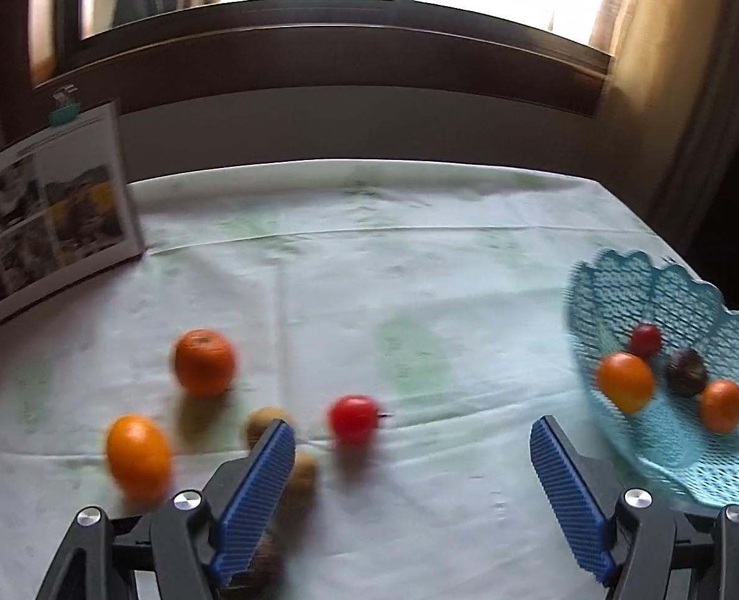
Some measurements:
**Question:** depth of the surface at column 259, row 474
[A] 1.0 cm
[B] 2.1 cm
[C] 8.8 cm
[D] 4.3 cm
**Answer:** [C] 8.8 cm

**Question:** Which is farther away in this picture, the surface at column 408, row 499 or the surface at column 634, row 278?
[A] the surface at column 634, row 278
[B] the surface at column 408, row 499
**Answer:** [A] the surface at column 634, row 278

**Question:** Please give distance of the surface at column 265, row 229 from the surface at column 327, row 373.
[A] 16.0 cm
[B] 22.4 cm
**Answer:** [A] 16.0 cm

